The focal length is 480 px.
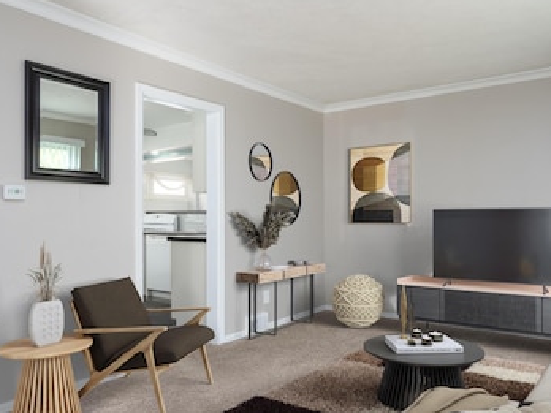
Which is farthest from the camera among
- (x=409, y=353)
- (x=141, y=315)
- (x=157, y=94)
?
(x=157, y=94)

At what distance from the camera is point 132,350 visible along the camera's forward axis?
9.10 feet

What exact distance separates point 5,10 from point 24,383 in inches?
88.6

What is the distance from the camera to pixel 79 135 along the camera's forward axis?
3461 millimetres

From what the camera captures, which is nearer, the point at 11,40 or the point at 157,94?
the point at 11,40

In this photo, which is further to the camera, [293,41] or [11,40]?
[293,41]

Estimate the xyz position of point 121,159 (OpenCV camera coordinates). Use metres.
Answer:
(-1.18, -0.36, 3.71)

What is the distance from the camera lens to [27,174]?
3116 mm

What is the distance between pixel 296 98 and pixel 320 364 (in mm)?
3151

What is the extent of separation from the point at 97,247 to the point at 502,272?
3585 mm

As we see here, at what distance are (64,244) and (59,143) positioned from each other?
69cm

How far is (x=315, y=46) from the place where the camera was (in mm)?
4044

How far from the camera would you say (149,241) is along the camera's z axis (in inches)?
266

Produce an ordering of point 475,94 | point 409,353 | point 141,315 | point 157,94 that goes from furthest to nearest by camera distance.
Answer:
point 475,94 → point 157,94 → point 141,315 → point 409,353

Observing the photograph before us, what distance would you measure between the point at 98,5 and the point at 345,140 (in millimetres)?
3472

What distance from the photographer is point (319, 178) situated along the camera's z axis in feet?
19.9

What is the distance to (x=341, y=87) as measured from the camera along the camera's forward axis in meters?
5.31

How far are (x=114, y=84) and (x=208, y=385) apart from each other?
7.69 ft

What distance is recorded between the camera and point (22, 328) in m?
3.10

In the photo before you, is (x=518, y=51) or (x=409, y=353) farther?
(x=518, y=51)

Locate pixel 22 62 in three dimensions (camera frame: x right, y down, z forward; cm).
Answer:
(-160, -91, 314)

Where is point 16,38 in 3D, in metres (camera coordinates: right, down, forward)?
(-1.63, -1.06, 3.12)

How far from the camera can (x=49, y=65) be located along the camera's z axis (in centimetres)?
328
